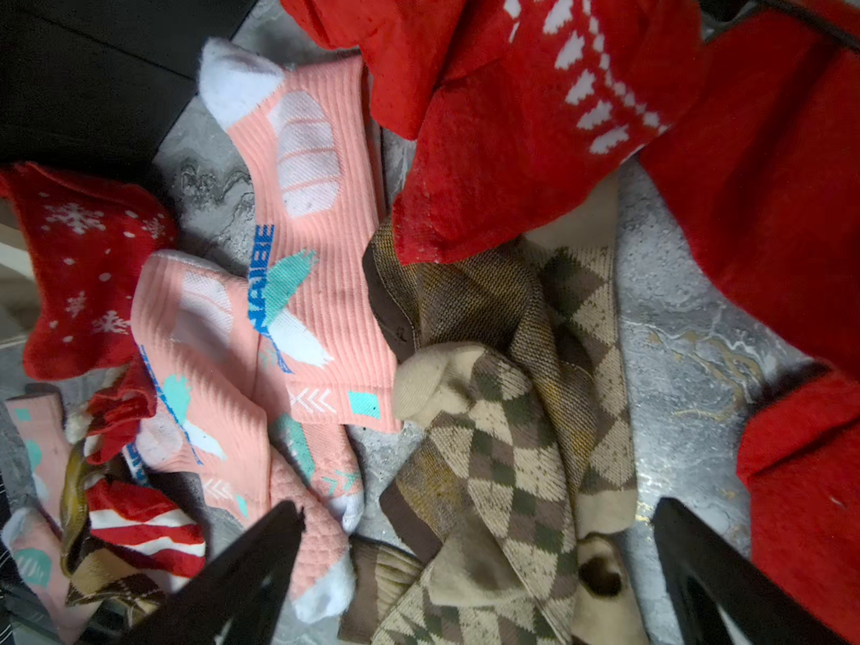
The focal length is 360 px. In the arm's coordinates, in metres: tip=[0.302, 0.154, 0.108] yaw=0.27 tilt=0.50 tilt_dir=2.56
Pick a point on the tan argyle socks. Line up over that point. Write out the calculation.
Tan argyle socks: at (501, 446)
Where the gripper would land: (533, 436)
Error right in the picture ≈ -0.017 m
Error up in the picture ≈ -0.012 m
Picture right, in the arm's axes = (cos(yaw), sin(yaw)) = (cos(0.27), sin(0.27)) = (0.964, 0.267)
Picture up, in the arm's axes = (-sin(yaw), cos(yaw)) = (-0.267, 0.964)
Move = error right × picture right + error up × picture up = -0.017 × (0.964, 0.267) + (-0.012) × (-0.267, 0.964) = (-0.013, -0.016) m
New position = tip + move = (0.302, 0.154) + (-0.013, -0.016) = (0.289, 0.138) m
Distance to move = √((-0.013)² + (-0.016)²) = 0.021 m
Already lined up (within 0.02 m)? 0.021 ≥ 0.02, so no
